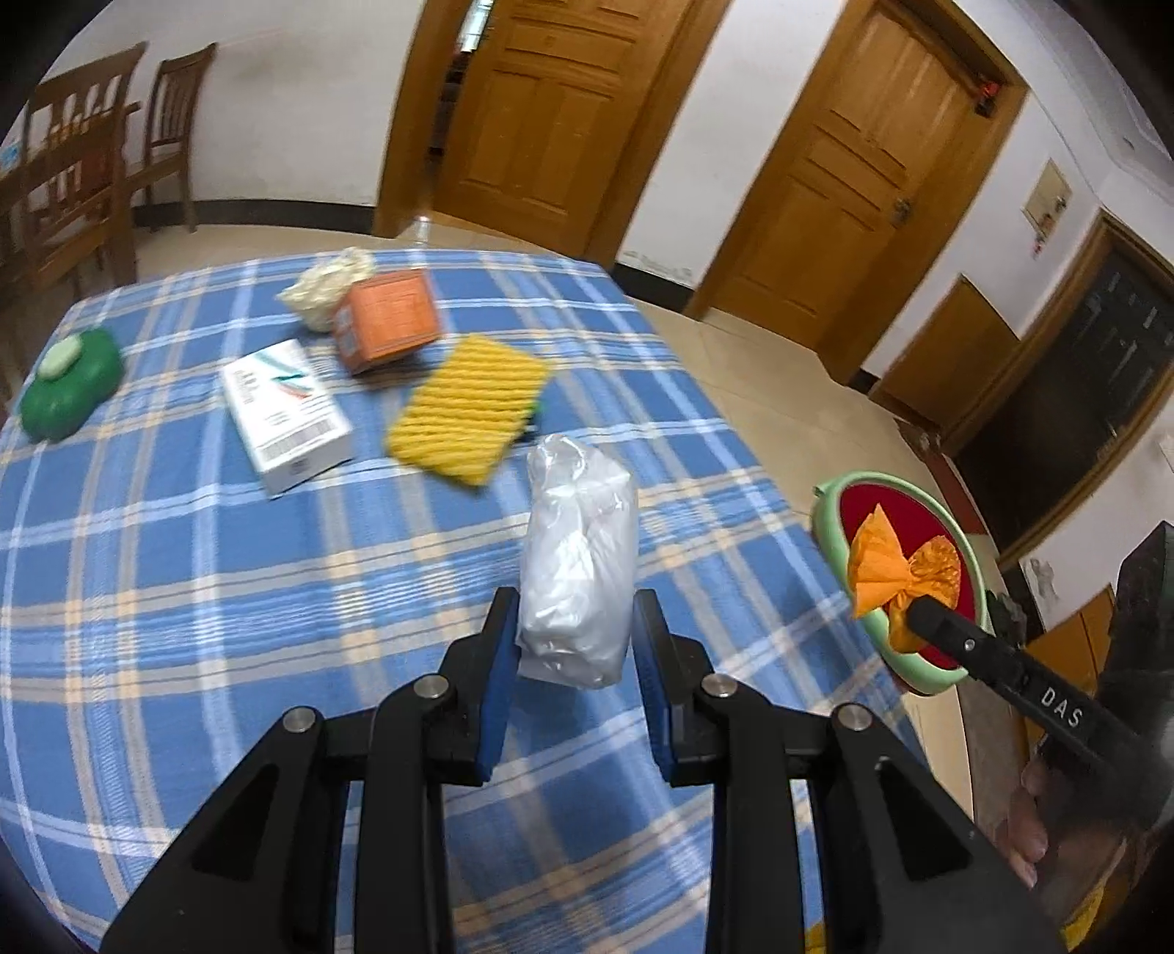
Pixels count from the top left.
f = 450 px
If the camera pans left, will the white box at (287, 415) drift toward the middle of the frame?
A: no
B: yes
B

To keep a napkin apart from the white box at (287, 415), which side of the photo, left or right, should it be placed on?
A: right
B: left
A

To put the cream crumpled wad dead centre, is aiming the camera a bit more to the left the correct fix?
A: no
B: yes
B

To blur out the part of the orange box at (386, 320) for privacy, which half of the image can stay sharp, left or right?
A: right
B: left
A

